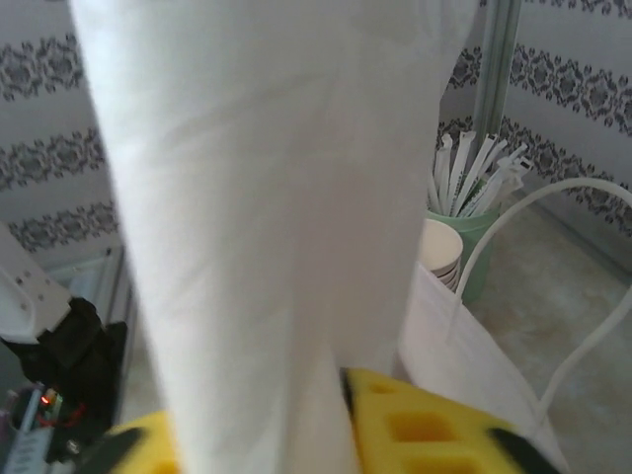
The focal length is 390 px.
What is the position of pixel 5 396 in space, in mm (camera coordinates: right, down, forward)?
(-434, 217, 537)

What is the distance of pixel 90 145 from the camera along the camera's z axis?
0.643m

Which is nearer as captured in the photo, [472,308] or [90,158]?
[472,308]

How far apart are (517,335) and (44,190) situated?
0.780 meters

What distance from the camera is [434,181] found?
52.6cm

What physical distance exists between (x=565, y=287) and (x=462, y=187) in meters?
0.214

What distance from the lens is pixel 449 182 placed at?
1.727ft

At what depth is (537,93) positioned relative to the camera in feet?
2.182

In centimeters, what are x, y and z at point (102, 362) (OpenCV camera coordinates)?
(-27.9, 15.9, 50.2)

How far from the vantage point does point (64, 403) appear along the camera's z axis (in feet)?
1.646

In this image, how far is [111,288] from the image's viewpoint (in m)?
0.674

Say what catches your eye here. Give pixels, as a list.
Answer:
- sheet (268,197)

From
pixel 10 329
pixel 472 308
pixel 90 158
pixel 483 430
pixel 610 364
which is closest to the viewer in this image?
pixel 483 430

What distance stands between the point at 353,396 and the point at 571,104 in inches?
27.71

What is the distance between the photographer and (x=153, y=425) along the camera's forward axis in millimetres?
66

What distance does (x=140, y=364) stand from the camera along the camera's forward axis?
21.44 inches

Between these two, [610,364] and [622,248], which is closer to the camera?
[610,364]

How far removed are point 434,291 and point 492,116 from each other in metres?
0.635
